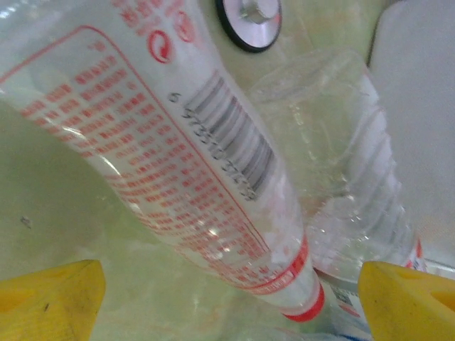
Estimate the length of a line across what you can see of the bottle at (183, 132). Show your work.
True size ≈ 4.4 cm
Edge pixels: (123, 200), (231, 79)
Apparent size = sqrt((231 - 123)^2 + (200 - 79)^2) = 162 px
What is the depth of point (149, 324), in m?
0.124
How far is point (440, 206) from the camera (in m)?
0.170
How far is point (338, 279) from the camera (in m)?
0.154
